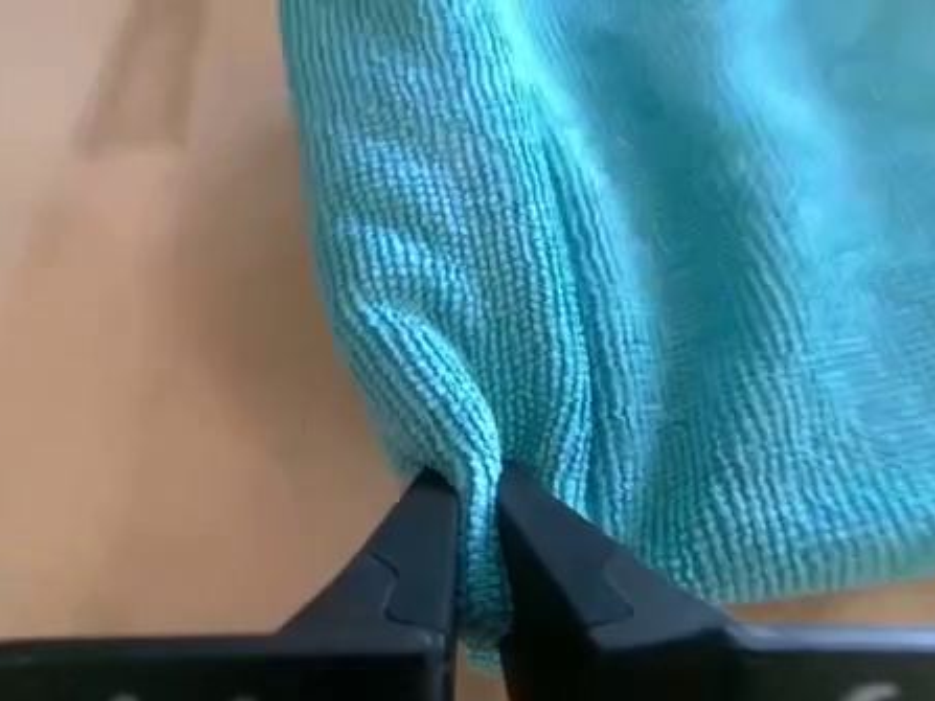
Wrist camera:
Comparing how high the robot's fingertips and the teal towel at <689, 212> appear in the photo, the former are lower.
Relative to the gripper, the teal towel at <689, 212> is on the right.
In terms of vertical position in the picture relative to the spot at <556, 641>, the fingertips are further up.
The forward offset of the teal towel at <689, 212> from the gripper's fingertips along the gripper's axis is 35 millimeters.
